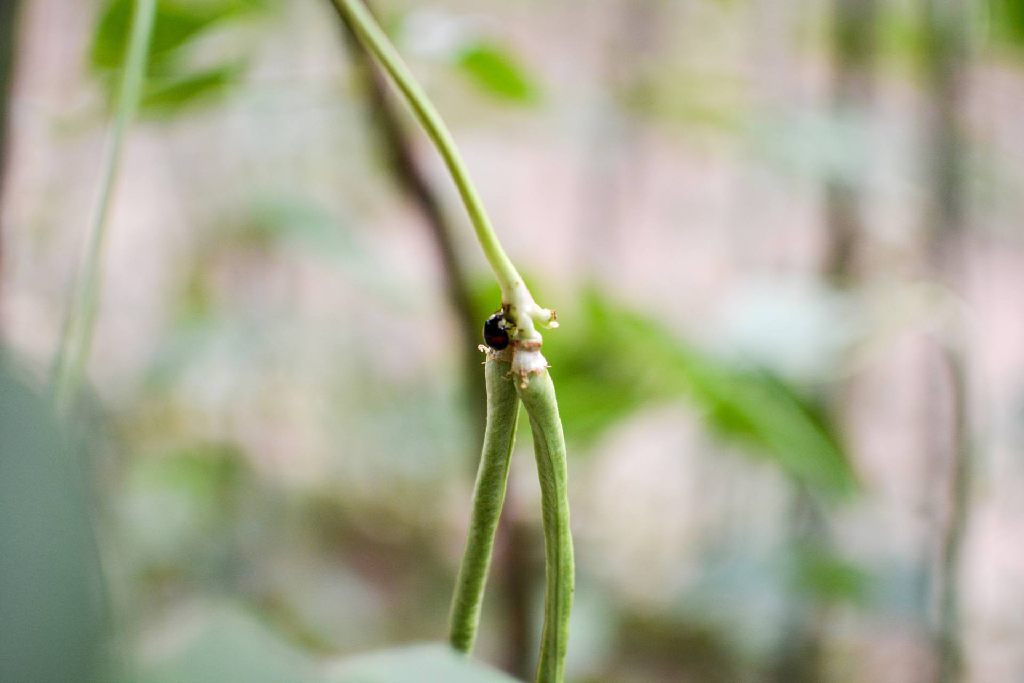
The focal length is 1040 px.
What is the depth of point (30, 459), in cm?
20.7
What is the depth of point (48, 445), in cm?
20.8
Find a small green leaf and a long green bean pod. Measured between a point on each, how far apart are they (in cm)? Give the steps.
Small green leaf: pixel (498, 73), depth ≈ 49.0 cm
Long green bean pod: pixel (486, 504), depth ≈ 25.3 cm
Gap in the image plane ≈ 16.6 cm
Depth gap = 49.0 - 25.3 = 23.7 cm
Distance = √(gap in the image plane² + depth gap²) = √(16.6² + 23.7²) = 28.9 cm
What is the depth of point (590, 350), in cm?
58.0
